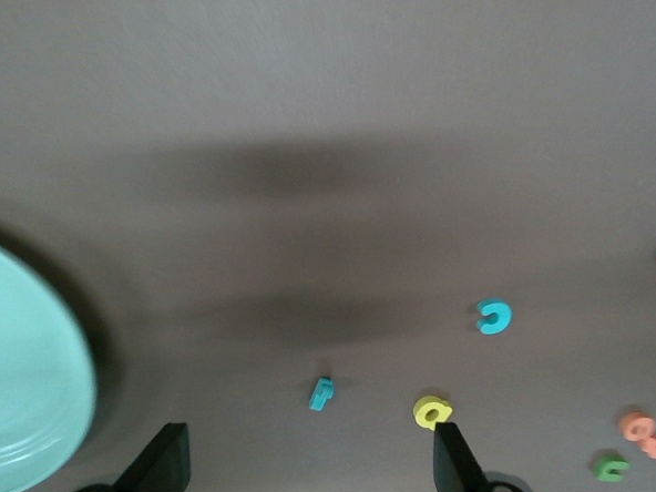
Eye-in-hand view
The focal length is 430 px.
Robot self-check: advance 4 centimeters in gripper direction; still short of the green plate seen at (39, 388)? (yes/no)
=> Yes
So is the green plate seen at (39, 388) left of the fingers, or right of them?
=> Left
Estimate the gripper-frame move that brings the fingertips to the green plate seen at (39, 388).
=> 17.8 centimeters to the left; 2.0 centimeters down; 10.1 centimeters forward
